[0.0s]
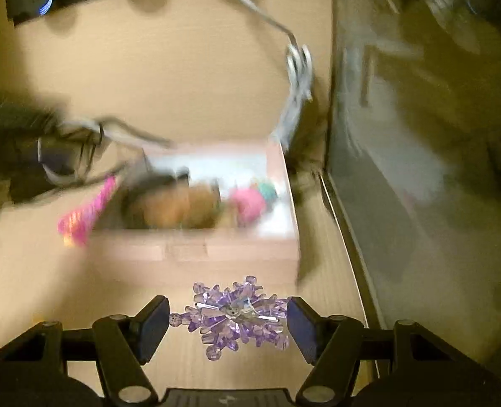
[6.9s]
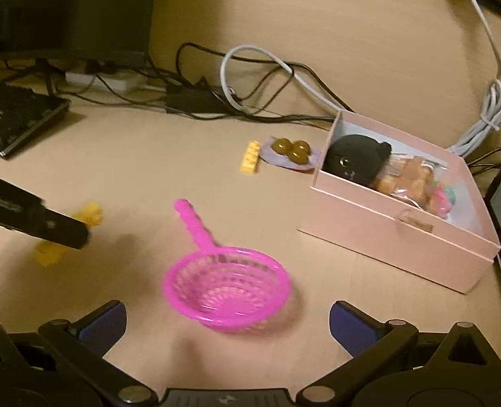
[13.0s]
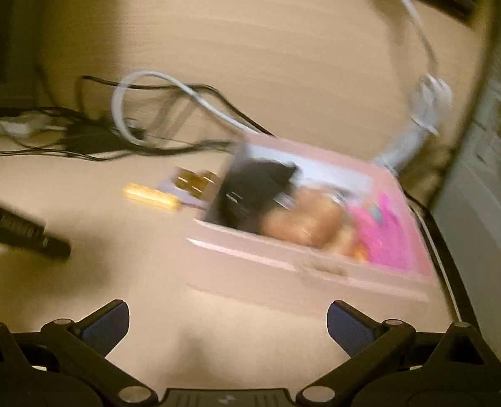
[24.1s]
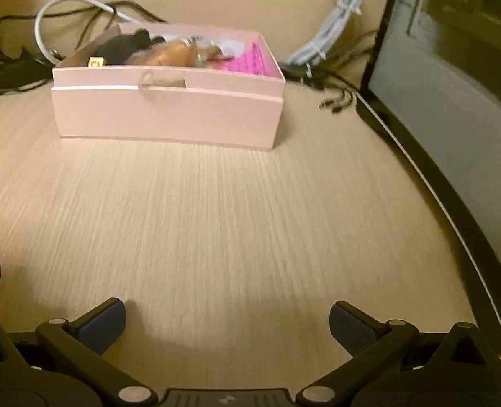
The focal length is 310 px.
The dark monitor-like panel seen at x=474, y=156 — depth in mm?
The dark monitor-like panel seen at x=474, y=156 lies at roughly 211 mm from the camera.

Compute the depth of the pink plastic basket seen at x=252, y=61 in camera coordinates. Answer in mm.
From where the picture was taken, the pink plastic basket seen at x=252, y=61 is about 267 mm away.

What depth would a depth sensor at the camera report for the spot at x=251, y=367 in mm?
The spot at x=251, y=367 lies at roughly 144 mm from the camera.

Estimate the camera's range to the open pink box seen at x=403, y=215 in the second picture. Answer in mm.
The open pink box seen at x=403, y=215 in the second picture appears at a camera distance of 250 mm.

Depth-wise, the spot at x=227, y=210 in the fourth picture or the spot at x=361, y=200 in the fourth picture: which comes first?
Of the spot at x=227, y=210 in the fourth picture and the spot at x=361, y=200 in the fourth picture, the one in front from the camera's view is the spot at x=227, y=210 in the fourth picture.

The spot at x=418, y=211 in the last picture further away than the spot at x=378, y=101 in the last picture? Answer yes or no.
no

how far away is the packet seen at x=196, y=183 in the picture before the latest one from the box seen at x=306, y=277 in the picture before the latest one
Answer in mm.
The packet seen at x=196, y=183 in the picture before the latest one lies at a distance from the box seen at x=306, y=277 in the picture before the latest one of about 190 mm.

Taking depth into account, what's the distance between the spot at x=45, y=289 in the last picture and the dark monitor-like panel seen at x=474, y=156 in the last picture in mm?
In the real scene, the spot at x=45, y=289 in the last picture and the dark monitor-like panel seen at x=474, y=156 in the last picture are separated by 320 mm, point to point.

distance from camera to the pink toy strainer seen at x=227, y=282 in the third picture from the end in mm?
The pink toy strainer seen at x=227, y=282 in the third picture from the end has a depth from the camera of 232 mm.

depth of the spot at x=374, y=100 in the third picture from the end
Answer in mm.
The spot at x=374, y=100 in the third picture from the end lies at roughly 443 mm from the camera.

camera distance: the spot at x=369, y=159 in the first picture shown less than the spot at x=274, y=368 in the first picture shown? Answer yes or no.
no

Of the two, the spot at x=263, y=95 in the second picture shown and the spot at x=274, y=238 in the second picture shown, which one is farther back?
Between the spot at x=263, y=95 in the second picture shown and the spot at x=274, y=238 in the second picture shown, the greater distance from the camera belongs to the spot at x=263, y=95 in the second picture shown.

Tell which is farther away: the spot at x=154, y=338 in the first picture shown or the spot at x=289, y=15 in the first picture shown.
As for the spot at x=154, y=338 in the first picture shown and the spot at x=289, y=15 in the first picture shown, the farther away is the spot at x=289, y=15 in the first picture shown.

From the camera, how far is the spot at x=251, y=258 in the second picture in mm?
The spot at x=251, y=258 in the second picture is at a depth of 239 mm.

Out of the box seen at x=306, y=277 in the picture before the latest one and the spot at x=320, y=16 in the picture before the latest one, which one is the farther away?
Of the pair the box seen at x=306, y=277 in the picture before the latest one and the spot at x=320, y=16 in the picture before the latest one, the one farther out is the spot at x=320, y=16 in the picture before the latest one.

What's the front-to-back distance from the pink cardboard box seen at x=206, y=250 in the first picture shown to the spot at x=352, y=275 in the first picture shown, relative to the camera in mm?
Compared with the pink cardboard box seen at x=206, y=250 in the first picture shown, the spot at x=352, y=275 in the first picture shown is farther from the lens by 47 mm.

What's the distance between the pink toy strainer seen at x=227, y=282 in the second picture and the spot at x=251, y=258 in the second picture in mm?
From the pink toy strainer seen at x=227, y=282 in the second picture to the spot at x=251, y=258 in the second picture it is 26 mm.

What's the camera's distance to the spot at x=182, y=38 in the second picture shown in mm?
The spot at x=182, y=38 in the second picture shown lies at roughly 489 mm from the camera.

